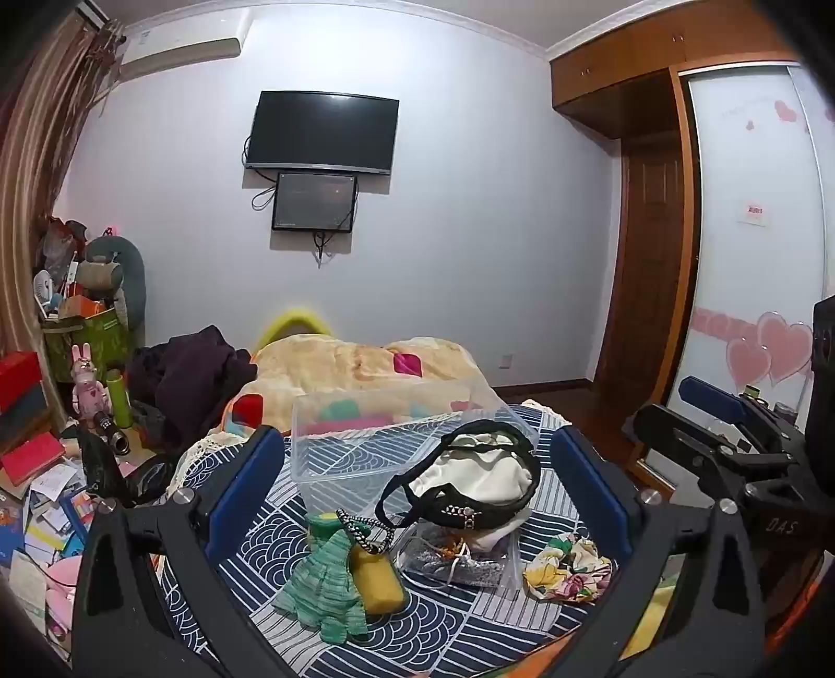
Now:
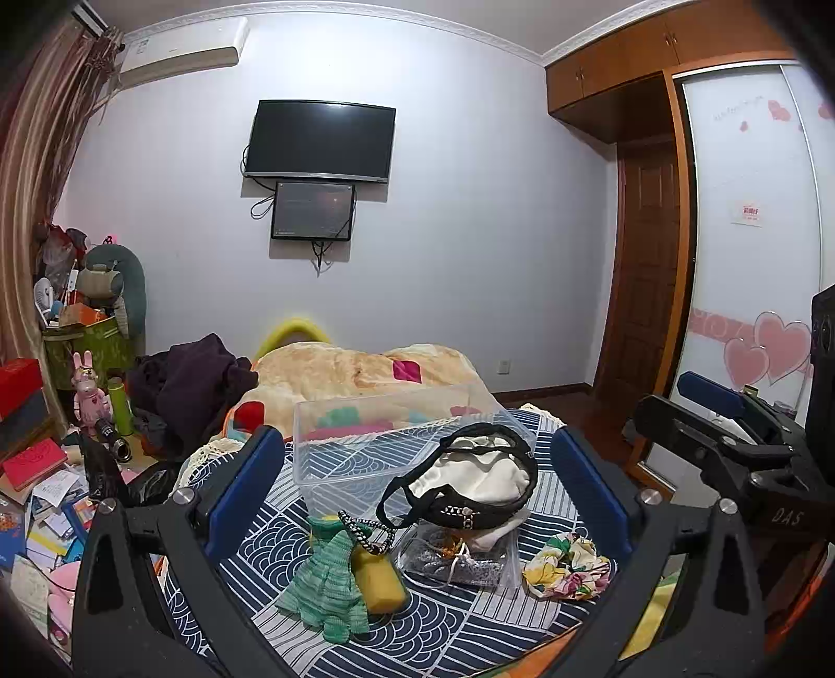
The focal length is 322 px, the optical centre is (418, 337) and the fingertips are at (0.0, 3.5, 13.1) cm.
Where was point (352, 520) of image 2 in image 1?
[351, 519]
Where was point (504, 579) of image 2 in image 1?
[505, 580]
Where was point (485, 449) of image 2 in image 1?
[487, 447]
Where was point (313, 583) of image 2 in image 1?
[311, 583]
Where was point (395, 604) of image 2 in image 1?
[394, 604]
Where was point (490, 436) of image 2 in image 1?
[493, 433]
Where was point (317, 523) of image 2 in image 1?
[315, 521]
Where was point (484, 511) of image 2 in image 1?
[485, 511]
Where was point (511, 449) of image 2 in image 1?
[513, 447]
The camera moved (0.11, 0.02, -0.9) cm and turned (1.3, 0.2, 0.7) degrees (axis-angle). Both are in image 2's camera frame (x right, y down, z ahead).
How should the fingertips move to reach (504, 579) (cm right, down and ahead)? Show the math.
Same point in image 1: (505, 580)
Lens distortion: noticeable, but triangulation still works here
Without the rotation = (505, 580) rotated by (-1.3, -0.2, -0.7) degrees = (508, 590)
Disparity in y = 590 - 579 = 11 px
Pixels from centre = 590 - 337 = 253 px
Depth = (focal length · move down - pixels from centre · move ahead) / disparity = (322 · 0.02 - 253 · (-0.9)) / 11 = (6.44 - (-227.7)) / 11 = 234.14 / 11 = 21.3 cm
Right of the camera ≈ 7.5 cm
Down from the camera ≈ 21.1 cm
From the fingertips = (right, down, depth) - fingertips = (7.5, 21.1, 21.3) - (0.0, 3.5, 13.1) = (7.5, 17.6, 8.2) cm
Would the fingertips close on that exact spot? no
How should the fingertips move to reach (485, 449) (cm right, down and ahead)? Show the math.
Same point in image 1: (487, 447)
Lens distortion: small
Without the rotation = (487, 447) rotated by (-1.3, -0.2, -0.7) degrees = (488, 454)
Disparity in y = 454 - 449 = 5 px, too small to triangulate
Depth by eye ≈ 28.0 cm
Right of the camera ≈ 6.2 cm
Down from the camera ≈ 10.4 cm
From the fingertips = (right, down, depth) - fingertips = (6.2, 10.4, 28.0) - (0.0, 3.5, 13.1) = (6.2, 6.9, 14.9) cm
Would the fingertips close on that exact spot? no
